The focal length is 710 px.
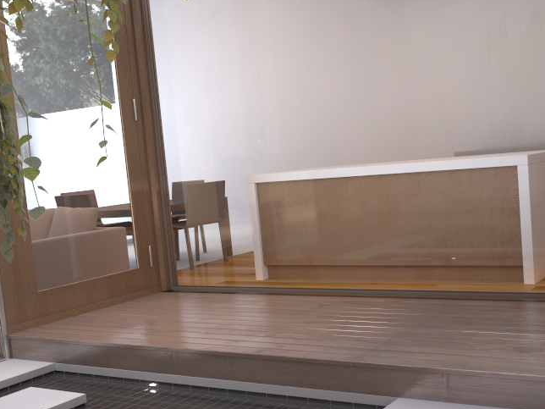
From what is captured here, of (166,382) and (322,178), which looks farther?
(322,178)

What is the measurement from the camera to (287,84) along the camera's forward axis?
14.6ft

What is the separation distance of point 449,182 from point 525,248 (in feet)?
1.84

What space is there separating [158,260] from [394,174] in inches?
77.2

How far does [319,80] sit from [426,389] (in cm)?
217

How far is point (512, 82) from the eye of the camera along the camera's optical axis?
3.50 m

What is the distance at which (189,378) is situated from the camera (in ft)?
11.7

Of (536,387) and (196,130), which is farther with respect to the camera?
(196,130)

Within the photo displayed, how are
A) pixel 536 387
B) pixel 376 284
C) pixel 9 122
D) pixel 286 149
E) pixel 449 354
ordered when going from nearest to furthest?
1. pixel 9 122
2. pixel 536 387
3. pixel 449 354
4. pixel 376 284
5. pixel 286 149

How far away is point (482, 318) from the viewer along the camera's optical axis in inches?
129

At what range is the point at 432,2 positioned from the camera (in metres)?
3.75

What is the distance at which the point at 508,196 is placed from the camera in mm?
3573

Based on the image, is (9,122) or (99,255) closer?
(9,122)

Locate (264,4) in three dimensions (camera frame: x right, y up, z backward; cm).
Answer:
(-6, 122, -449)

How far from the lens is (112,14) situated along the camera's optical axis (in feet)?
4.89

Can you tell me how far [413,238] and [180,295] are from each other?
68.9 inches

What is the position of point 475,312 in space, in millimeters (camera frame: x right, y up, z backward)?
(1008, -540, -3434)

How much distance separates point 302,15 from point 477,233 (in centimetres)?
169

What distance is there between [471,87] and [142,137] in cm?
242

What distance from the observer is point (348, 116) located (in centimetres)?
417

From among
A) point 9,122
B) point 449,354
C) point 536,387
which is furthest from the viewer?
point 449,354

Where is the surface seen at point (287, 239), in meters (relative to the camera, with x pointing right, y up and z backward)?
(0.10, -0.22, -4.57)

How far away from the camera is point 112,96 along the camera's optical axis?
5.02 meters
